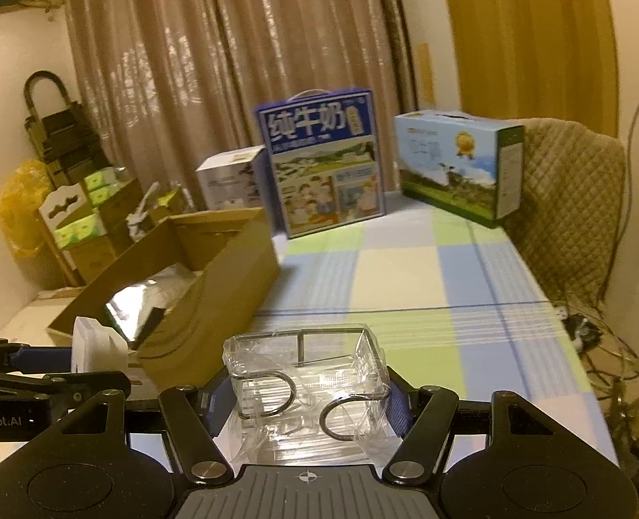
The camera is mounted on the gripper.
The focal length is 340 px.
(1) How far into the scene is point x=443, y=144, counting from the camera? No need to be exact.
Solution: ~25 inches
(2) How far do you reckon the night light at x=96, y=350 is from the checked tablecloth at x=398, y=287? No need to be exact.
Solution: ~17 inches
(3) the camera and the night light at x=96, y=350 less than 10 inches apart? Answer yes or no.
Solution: yes
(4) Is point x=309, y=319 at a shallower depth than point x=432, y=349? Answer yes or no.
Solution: no
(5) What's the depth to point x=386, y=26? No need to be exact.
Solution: ~49 inches
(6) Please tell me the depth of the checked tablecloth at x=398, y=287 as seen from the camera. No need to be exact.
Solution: ~20 inches
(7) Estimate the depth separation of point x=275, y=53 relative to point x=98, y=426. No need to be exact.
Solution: ~52 inches
